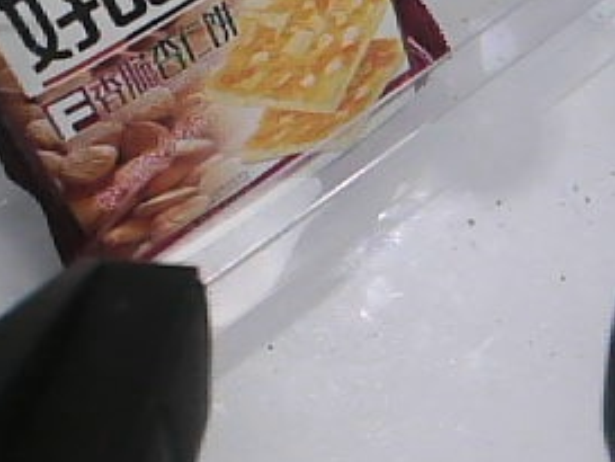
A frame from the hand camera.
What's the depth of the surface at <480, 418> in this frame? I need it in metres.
Approximately 0.34 metres.
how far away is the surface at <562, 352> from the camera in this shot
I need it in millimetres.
Approximately 346 millimetres.
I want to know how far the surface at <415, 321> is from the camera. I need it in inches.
Approximately 14 inches.
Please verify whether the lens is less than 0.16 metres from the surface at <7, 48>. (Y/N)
N.
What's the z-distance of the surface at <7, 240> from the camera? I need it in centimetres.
Approximately 39 centimetres.
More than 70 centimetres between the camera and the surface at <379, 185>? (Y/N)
N.
